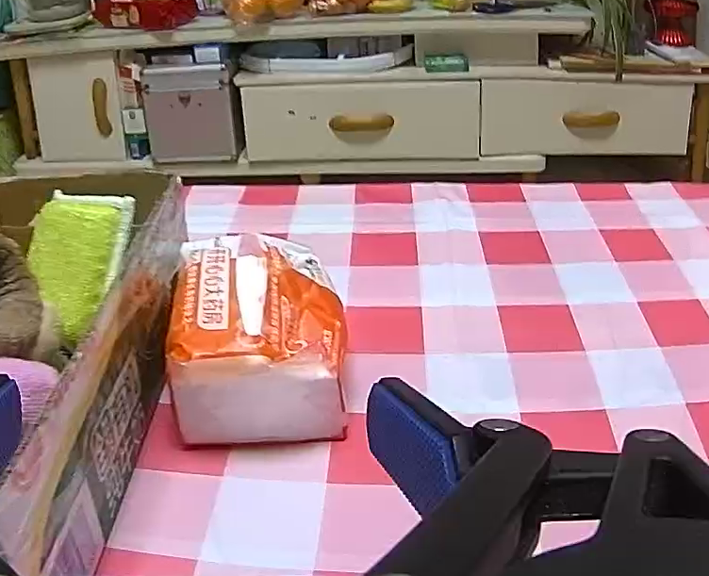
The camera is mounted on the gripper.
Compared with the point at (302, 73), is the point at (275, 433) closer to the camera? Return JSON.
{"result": true}
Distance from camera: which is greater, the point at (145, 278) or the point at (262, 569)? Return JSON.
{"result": "point at (145, 278)"}
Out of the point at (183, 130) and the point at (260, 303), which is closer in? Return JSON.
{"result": "point at (260, 303)"}
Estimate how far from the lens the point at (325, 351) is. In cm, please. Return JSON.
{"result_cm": 33.5}
